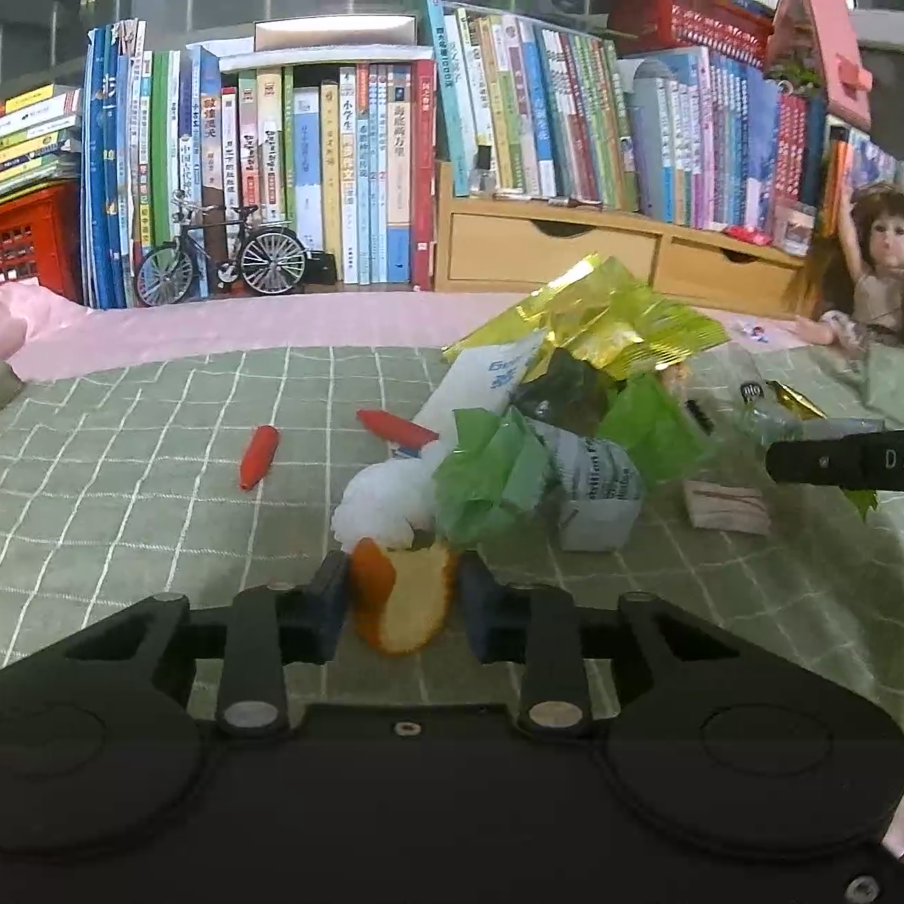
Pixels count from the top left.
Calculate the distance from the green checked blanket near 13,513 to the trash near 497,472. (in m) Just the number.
0.227
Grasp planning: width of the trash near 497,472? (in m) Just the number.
0.039
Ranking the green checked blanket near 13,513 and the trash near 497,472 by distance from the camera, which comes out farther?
green checked blanket
